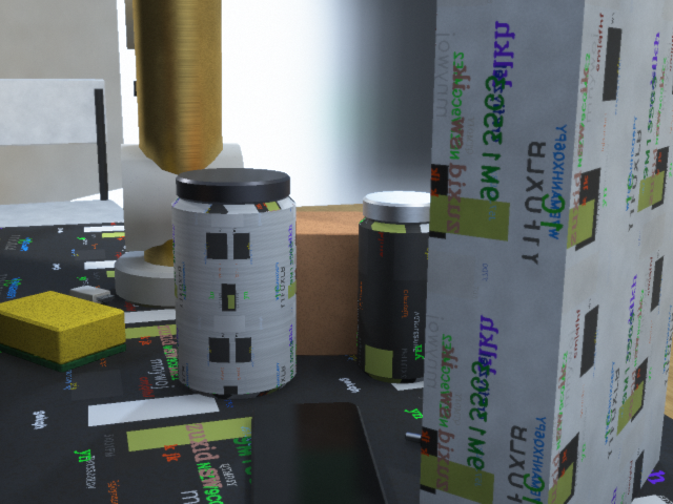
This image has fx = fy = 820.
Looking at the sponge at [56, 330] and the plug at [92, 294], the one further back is the plug.
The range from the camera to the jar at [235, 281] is 21.6 inches.
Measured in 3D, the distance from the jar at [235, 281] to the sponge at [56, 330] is 6.2 inches.
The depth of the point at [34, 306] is 26.3 inches.
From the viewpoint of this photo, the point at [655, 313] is 16.7 inches away.
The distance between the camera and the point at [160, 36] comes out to 28.6 inches.
